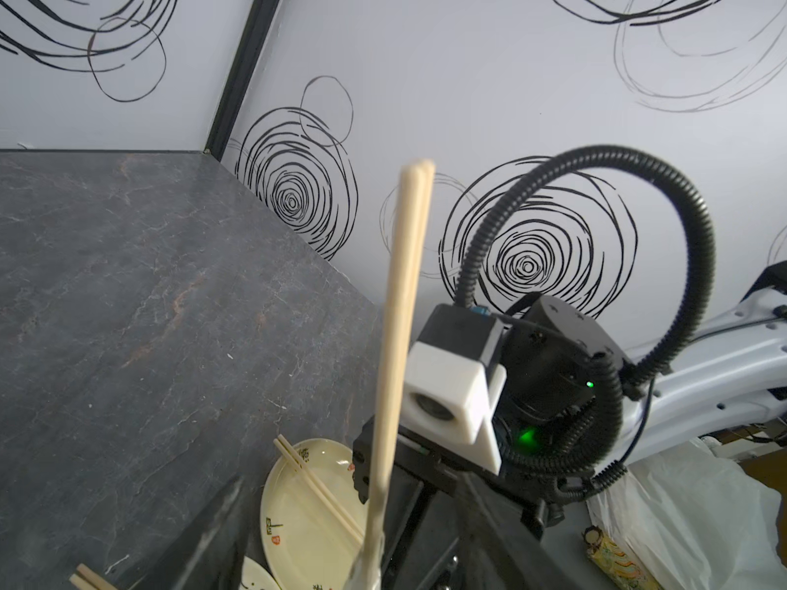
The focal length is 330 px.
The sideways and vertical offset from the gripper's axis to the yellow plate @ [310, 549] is 3.9 cm to the left and 25.1 cm down.
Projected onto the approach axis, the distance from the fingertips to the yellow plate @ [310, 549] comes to 11.5 cm.
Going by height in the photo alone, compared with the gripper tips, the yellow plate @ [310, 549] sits lower.
